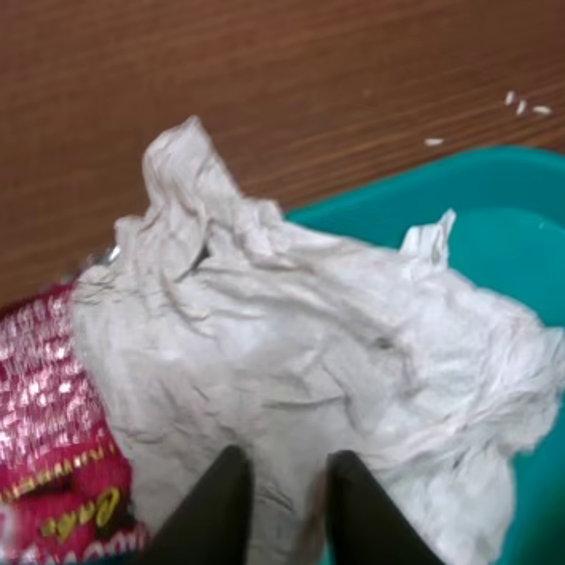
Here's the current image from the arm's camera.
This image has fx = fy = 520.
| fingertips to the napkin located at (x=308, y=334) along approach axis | 1.0 in |
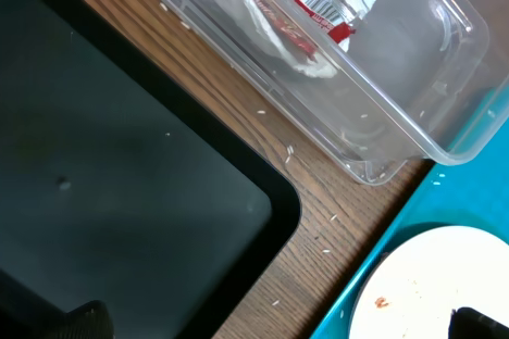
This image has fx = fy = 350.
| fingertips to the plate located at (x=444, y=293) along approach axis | 6.3 in |
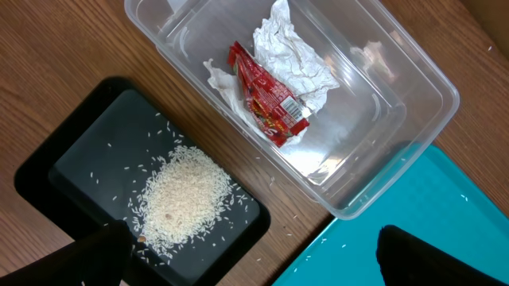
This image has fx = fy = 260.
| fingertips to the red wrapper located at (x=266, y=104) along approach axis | 9.1 in |
